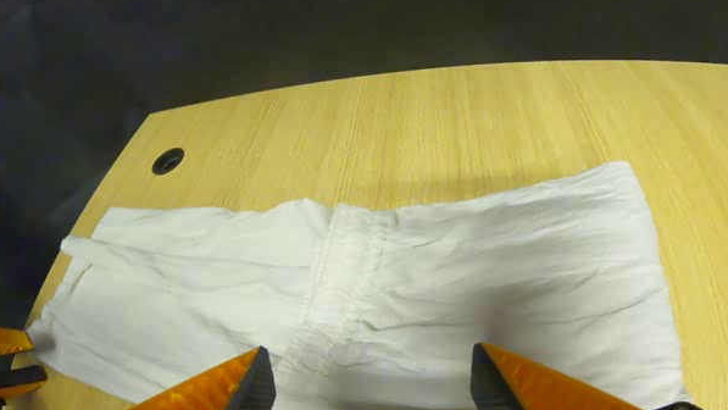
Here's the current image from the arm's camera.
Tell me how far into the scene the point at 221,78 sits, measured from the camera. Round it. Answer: about 20in
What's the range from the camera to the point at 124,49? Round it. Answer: about 18in
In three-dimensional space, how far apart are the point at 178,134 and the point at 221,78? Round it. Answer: about 5in
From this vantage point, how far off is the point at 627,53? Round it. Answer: about 15in
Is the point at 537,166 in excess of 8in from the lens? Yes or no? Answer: yes
